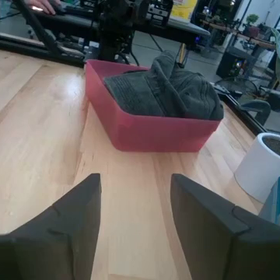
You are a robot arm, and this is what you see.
Along the approach direction, how far must the gripper still advance to reach the red tray at (157, 134)?
A. 27.3cm
B. 40.7cm
A.
Need the left-right offset of the red tray at (157, 134) wrt the fingertips.
A. 5.7cm right
B. 5.7cm left
A.
